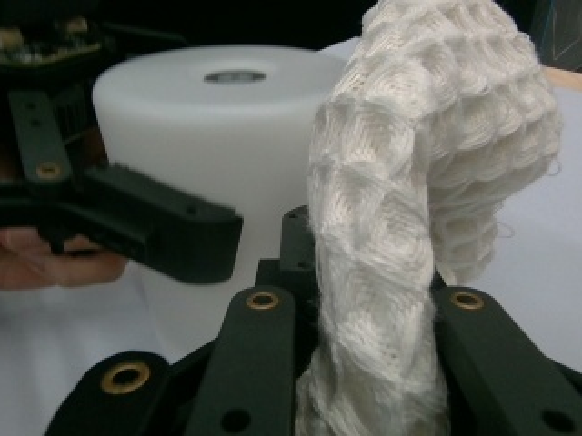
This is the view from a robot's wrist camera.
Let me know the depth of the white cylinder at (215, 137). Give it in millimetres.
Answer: roughly 108 millimeters
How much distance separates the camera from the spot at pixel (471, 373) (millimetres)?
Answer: roughly 59 millimeters
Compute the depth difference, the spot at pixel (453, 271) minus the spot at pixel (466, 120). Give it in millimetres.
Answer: roughly 50 millimeters
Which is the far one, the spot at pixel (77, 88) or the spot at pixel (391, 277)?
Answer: the spot at pixel (77, 88)
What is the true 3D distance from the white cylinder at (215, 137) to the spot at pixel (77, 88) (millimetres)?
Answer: roughly 75 millimeters
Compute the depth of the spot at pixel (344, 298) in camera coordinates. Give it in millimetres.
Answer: roughly 69 millimeters
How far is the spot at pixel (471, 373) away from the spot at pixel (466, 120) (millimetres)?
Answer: roughly 53 millimeters
